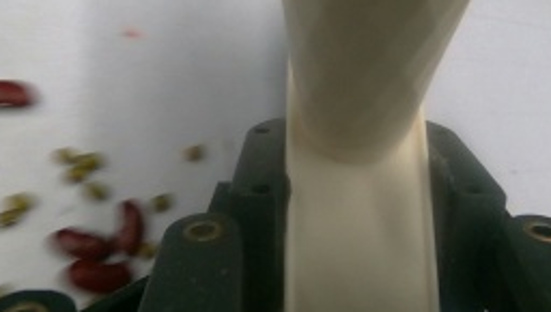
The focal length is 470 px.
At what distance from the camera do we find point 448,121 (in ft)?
0.657

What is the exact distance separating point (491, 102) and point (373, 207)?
0.164m

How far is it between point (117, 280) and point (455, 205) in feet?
0.276

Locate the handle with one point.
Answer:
(371, 50)

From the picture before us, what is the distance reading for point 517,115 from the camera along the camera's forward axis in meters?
0.225

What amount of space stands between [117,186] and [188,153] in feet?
0.075

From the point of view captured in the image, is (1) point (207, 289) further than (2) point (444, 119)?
No

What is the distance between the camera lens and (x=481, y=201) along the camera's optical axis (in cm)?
7.6

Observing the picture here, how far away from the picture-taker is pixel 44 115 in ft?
0.426

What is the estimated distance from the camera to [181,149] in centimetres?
14.2

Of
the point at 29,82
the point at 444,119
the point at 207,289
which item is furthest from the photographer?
the point at 444,119

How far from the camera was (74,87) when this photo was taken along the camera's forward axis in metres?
0.137

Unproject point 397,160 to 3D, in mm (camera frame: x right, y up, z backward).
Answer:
(24, -1, -90)

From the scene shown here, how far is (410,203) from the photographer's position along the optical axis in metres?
0.085

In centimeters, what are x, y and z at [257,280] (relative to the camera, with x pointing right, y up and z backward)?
(-0.3, -2.1, -8.0)

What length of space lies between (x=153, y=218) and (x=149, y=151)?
0.020m

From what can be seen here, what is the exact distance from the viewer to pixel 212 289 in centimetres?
6.2

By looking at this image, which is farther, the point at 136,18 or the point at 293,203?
the point at 136,18
